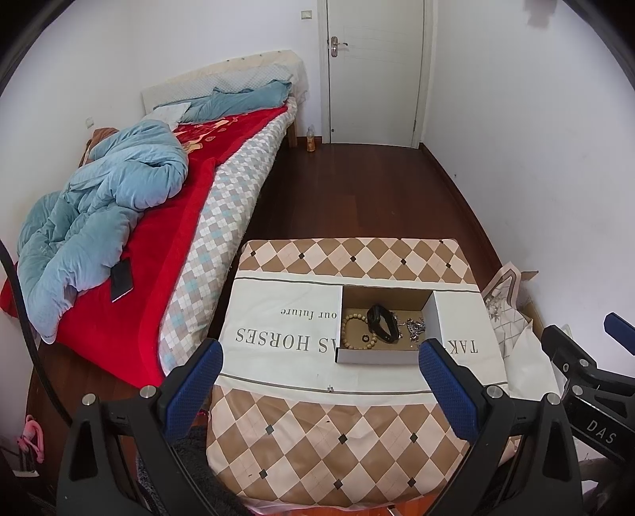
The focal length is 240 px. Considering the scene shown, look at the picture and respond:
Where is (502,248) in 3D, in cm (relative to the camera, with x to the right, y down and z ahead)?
(93.6, -10.6, 98.3)

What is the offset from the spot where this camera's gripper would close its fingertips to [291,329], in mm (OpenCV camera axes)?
(-51, 79, 321)

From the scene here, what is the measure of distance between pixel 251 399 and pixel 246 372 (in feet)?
0.169

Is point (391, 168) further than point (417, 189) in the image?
Yes

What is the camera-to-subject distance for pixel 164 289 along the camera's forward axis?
0.456m

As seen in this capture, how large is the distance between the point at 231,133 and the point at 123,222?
0.829 m

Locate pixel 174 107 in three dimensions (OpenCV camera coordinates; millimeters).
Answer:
(-1265, -1405, 1493)

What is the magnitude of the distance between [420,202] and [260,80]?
1567 mm

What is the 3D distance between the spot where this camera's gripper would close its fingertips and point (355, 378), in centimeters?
30.5

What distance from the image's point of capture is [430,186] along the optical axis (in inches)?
62.13

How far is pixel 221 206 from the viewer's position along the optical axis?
68.4cm

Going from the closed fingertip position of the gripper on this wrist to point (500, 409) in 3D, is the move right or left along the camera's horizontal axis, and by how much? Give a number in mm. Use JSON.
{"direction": "right", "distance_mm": 60}

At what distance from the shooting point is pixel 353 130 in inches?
77.08

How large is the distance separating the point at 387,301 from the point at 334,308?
10.5cm

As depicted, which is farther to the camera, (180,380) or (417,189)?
(417,189)

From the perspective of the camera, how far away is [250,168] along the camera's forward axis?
0.865 metres

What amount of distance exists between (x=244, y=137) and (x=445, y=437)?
1.298m

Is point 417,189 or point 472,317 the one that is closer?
point 472,317

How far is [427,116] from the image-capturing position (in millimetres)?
1730

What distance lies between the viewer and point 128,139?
0.720m

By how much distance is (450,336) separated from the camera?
42.2 cm

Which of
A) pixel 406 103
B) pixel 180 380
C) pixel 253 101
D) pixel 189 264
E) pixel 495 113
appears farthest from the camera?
pixel 406 103

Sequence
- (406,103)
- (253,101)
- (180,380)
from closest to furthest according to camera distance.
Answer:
(180,380)
(253,101)
(406,103)

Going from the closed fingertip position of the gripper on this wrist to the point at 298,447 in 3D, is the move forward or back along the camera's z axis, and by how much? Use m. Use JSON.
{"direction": "forward", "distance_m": 0.180}

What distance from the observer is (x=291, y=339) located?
1.435ft

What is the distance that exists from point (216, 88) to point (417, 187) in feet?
6.007

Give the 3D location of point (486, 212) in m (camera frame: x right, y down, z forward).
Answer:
(0.944, -0.321, 1.115)
